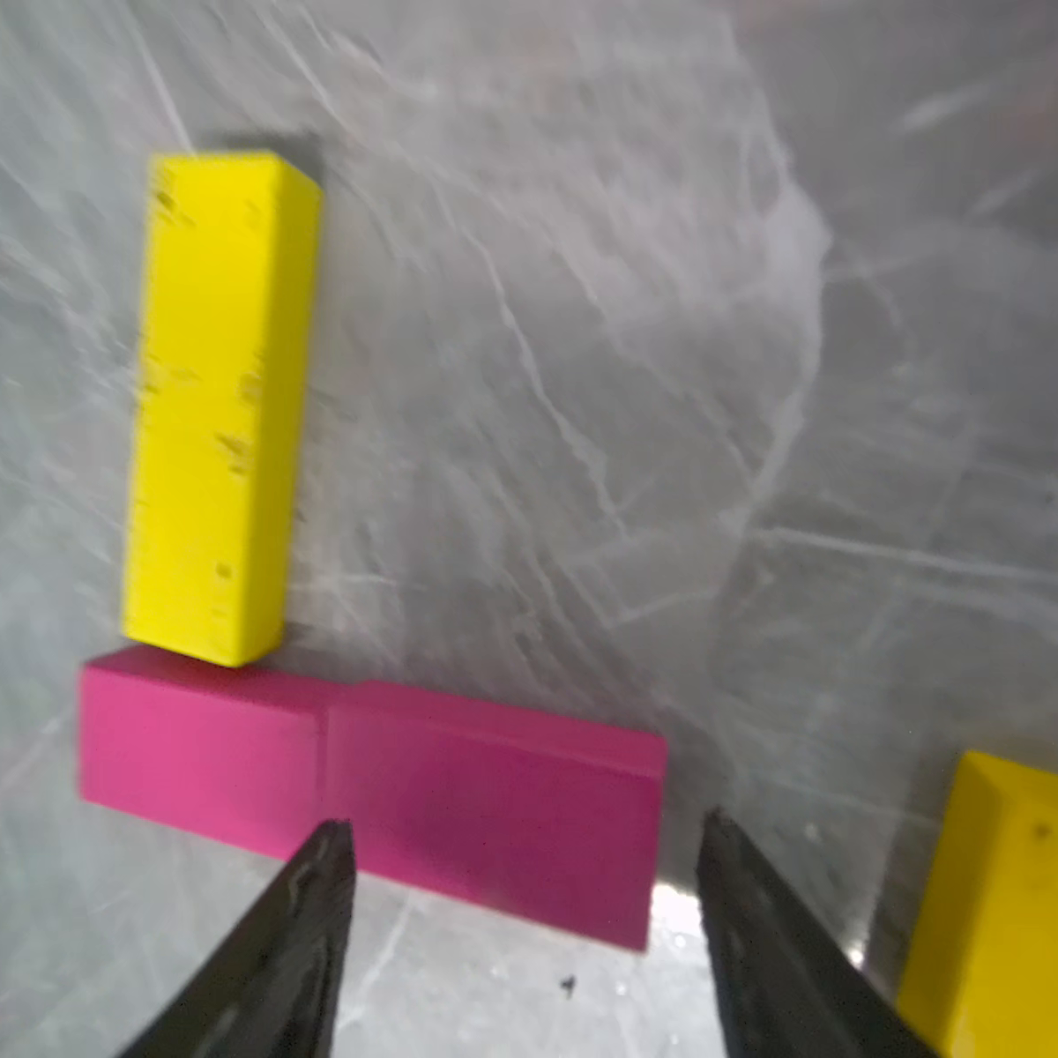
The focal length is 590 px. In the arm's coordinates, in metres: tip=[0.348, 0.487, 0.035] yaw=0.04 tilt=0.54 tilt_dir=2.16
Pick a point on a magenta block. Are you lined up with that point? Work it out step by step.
Magenta block: at (502, 806)
Going straight down, the gripper lands at: (512, 843)
Gap right in the picture: about -0.002 m
Gap up in the picture: about 0.006 m
Picture right, in the arm's axes = (cos(yaw), sin(yaw)) = (cos(0.04), sin(0.04)) = (0.999, 0.040)
Picture up, in the arm's axes = (-sin(yaw), cos(yaw)) = (-0.040, 0.999)
Move = gap right * picture right + gap up * picture up = -0.002 * (0.999, 0.040) + 0.006 * (-0.040, 0.999) = (-0.002, 0.006) m
Goal = tip + move = (0.348, 0.487) + (-0.002, 0.006) = (0.346, 0.493) m
Distance to move = sqrt((-0.002)^2 + 0.006^2) = 0.006 m
Lined up (within 0.02 m)? 0.006 < 0.02, so yes
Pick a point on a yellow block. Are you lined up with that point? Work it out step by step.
Yellow block: at (231, 233)
Going straight down, the gripper lands at: (512, 843)
Gap right in the picture: about -0.053 m
Gap up in the picture: about 0.099 m
Picture right, in the arm's axes = (cos(yaw), sin(yaw)) = (cos(0.04), sin(0.04)) = (0.999, 0.040)
Picture up, in the arm's axes = (-sin(yaw), cos(yaw)) = (-0.040, 0.999)
Move = gap right * picture right + gap up * picture up = -0.053 * (0.999, 0.040) + 0.099 * (-0.040, 0.999) = (-0.057, 0.097) m
Goal = tip + move = (0.348, 0.487) + (-0.057, 0.097) = (0.291, 0.584) m
Distance to move = sqrt((-0.057)^2 + 0.097^2) = 0.113 m
Lined up (within 0.02 m)? 0.113 >= 0.02, so no
